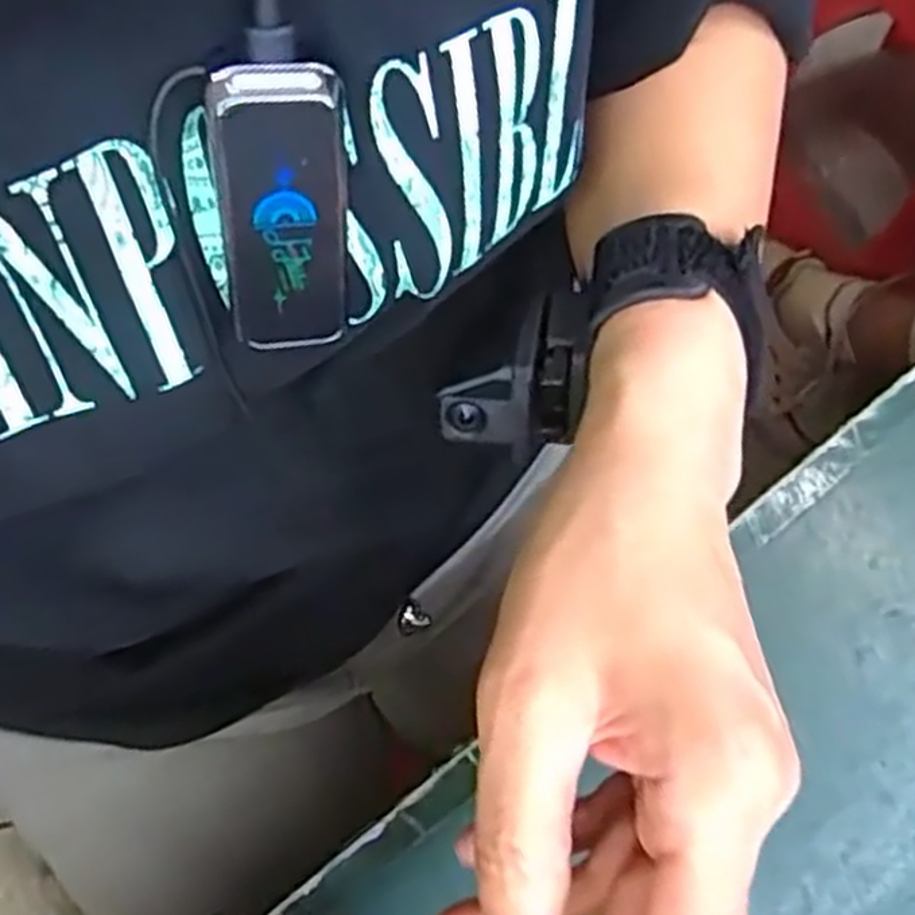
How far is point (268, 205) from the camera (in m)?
0.202
